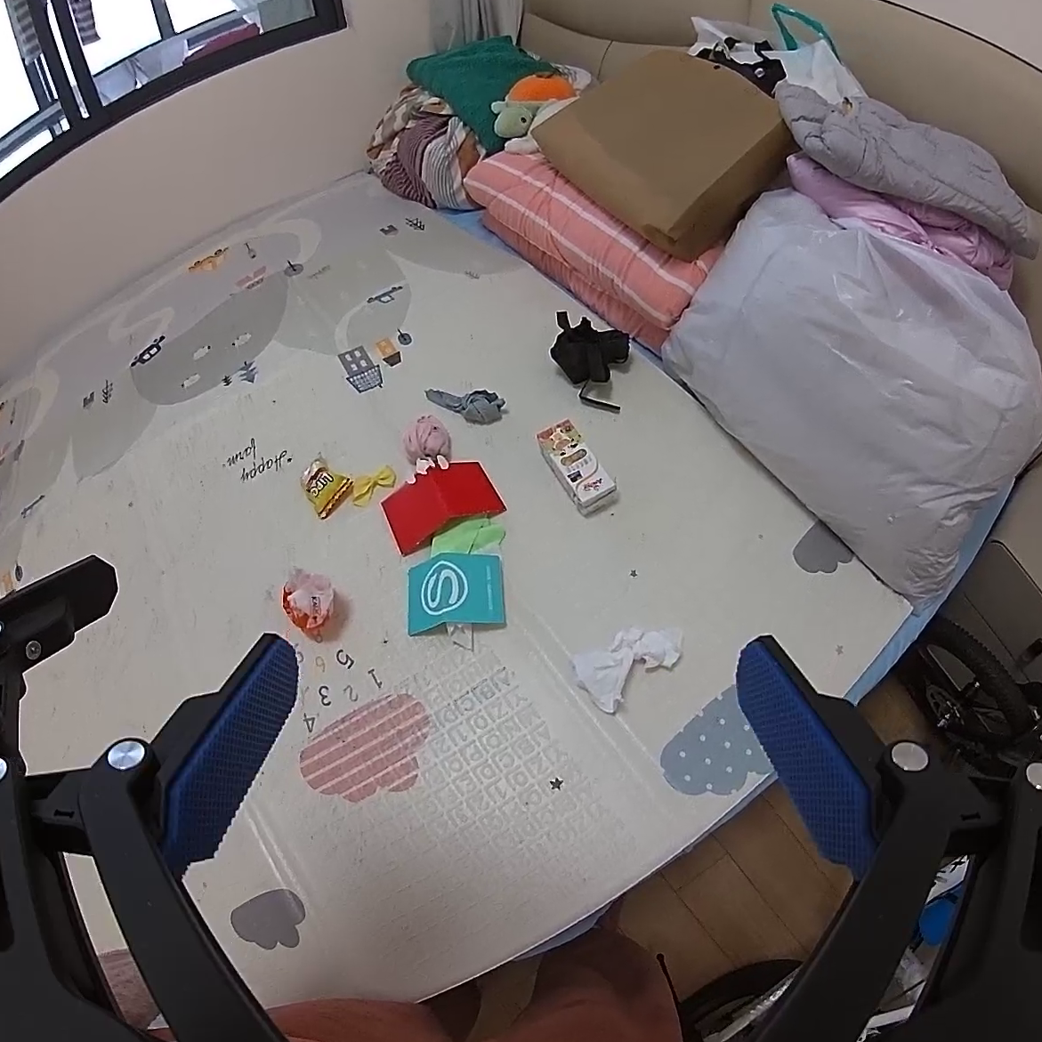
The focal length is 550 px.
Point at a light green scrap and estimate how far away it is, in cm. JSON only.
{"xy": [470, 537], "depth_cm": 66.8}
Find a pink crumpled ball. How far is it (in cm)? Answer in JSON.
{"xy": [427, 439], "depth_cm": 72.3}
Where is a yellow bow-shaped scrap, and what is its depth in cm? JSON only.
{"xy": [374, 485], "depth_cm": 73.2}
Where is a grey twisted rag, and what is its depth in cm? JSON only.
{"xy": [470, 405], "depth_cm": 77.5}
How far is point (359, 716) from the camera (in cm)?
55.9
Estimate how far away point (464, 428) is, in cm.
78.5
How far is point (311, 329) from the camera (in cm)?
94.0
